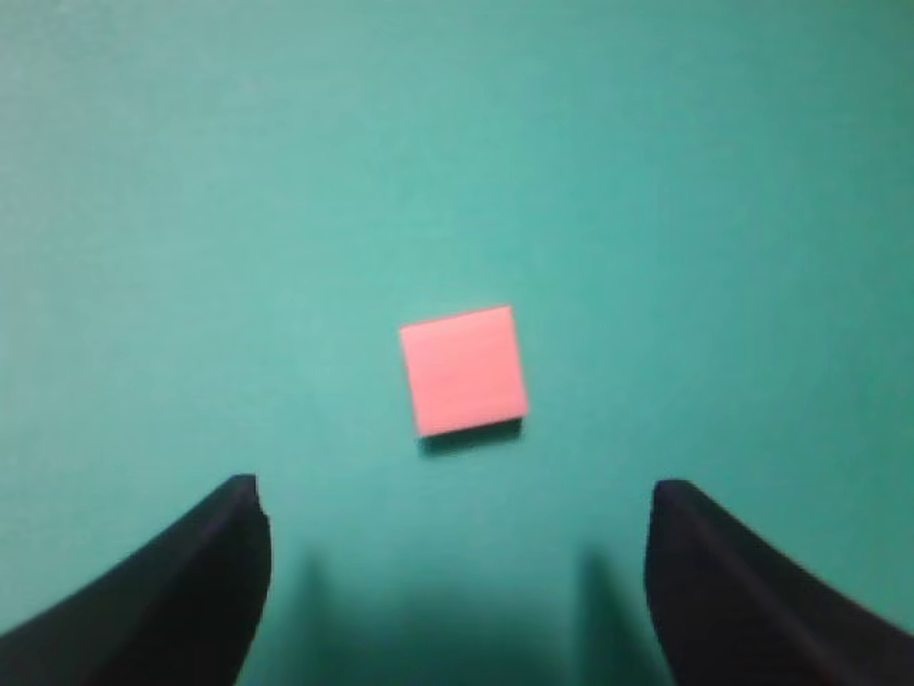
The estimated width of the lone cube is 0.030 m.
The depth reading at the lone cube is 0.185 m.
